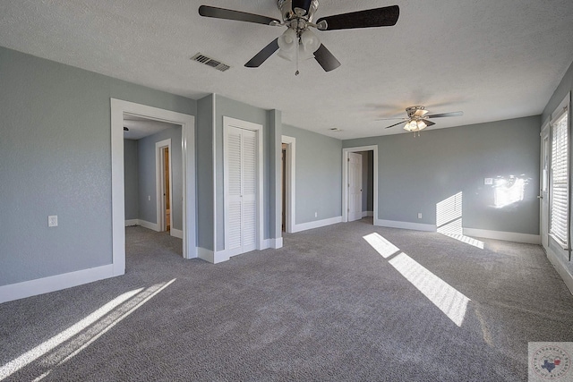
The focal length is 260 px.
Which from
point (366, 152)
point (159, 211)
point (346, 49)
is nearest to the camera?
point (346, 49)

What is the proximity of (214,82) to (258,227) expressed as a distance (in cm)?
242

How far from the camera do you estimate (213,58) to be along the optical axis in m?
2.71

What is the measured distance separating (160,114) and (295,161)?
3178 millimetres

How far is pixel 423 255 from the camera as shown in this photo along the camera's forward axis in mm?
4141

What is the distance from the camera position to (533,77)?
314cm

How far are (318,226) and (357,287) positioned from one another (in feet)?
12.5

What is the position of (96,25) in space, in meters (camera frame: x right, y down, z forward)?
(-1.58, -1.38, 2.13)

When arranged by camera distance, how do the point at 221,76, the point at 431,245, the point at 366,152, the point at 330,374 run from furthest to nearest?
the point at 366,152 → the point at 431,245 → the point at 221,76 → the point at 330,374

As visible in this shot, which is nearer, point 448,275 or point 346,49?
point 346,49

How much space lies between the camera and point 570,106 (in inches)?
113

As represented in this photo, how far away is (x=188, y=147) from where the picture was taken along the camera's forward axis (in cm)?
399

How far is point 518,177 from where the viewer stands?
5.14 m

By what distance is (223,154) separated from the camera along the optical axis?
12.9 feet

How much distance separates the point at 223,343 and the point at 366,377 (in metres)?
1.01

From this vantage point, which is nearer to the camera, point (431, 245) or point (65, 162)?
point (65, 162)

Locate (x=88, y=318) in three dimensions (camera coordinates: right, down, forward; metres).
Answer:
(-1.73, 1.12, 2.22)

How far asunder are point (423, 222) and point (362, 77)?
15.0ft

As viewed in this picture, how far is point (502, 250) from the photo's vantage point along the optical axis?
14.7 ft

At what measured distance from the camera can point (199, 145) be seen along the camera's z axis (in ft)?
13.2

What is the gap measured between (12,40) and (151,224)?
15.5ft

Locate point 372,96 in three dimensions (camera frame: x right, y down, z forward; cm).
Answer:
(130, -143, 385)

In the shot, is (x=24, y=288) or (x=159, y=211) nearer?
(x=24, y=288)
